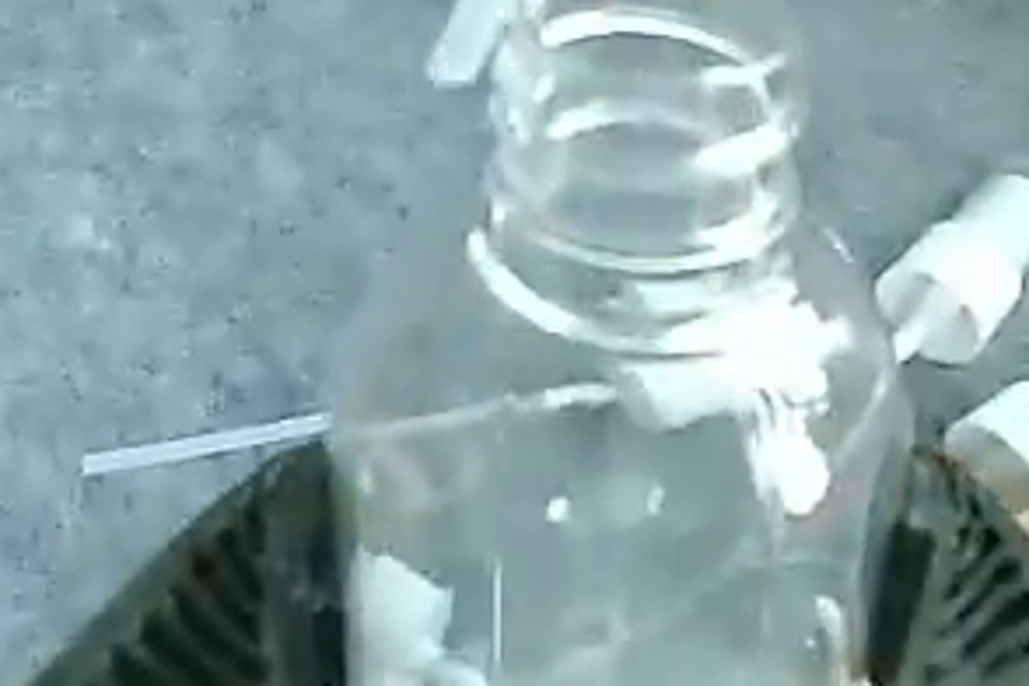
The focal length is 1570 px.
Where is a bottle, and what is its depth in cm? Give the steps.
Location: (621, 435)
Edges: (341, 496), (897, 496)
Size in the image = 897 - 341 = 556 px
Physical size ~ 4.4 cm
Depth = focal length * physical size / size in the image = 1570 * 4.4 / 556 = 12.4 cm
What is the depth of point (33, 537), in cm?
25.9
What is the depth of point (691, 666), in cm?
13.0
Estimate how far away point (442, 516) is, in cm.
12.4
